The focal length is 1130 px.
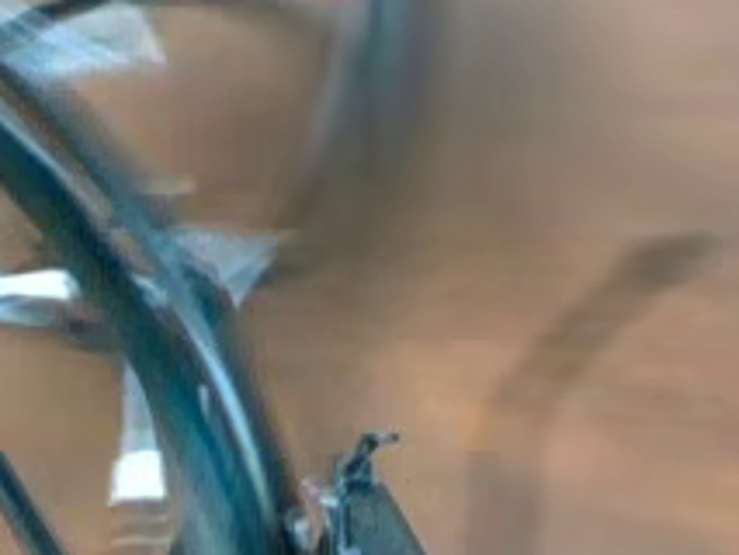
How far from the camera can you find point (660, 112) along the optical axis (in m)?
0.48

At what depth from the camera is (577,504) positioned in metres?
0.40

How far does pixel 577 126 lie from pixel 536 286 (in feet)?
0.27

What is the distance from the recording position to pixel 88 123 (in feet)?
1.76

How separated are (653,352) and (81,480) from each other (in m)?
0.22

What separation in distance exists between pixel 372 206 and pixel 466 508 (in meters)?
0.14

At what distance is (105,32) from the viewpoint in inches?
22.32

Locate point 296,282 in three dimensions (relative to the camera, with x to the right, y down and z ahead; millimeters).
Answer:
(-31, 2, 465)

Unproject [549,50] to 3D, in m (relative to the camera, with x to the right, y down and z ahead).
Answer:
(0.080, -0.103, 0.509)

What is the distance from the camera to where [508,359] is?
431 mm

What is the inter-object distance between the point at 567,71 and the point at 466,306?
4.98 inches

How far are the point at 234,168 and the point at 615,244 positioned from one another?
170mm

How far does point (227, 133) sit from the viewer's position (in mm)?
515

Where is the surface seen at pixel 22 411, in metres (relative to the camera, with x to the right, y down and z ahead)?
(-0.142, 0.054, 0.453)

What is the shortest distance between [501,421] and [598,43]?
18.7 centimetres

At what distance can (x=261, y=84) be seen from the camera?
52.8 cm

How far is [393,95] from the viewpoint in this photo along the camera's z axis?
511mm

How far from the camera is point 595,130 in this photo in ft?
1.58
